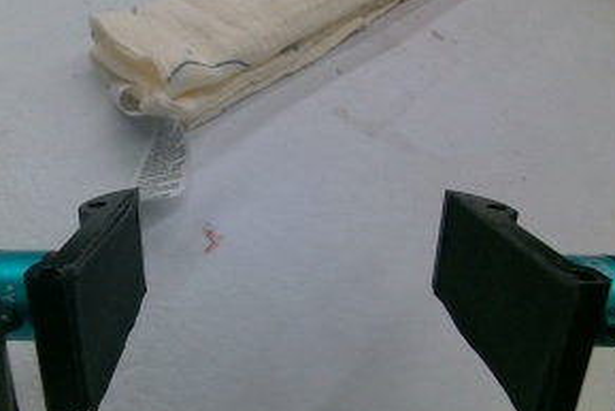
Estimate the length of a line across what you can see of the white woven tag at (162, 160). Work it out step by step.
Actual size ≈ 1.6 cm
Edges: (145, 159), (183, 162)
Apparent size = √((183 − 145)² + (162 − 159)²) = 38 px
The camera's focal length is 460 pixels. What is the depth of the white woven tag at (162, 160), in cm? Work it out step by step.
Distance = focal length × actual size / apparent size = 460 × 1.6 / 38 = 19.4 cm
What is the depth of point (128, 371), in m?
0.134
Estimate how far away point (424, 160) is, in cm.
20.0
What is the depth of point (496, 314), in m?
0.081
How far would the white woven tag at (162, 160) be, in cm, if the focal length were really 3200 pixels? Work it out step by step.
Distance = focal length × actual size / apparent size = 3200 × 1.6 / 38 = 134.7 cm
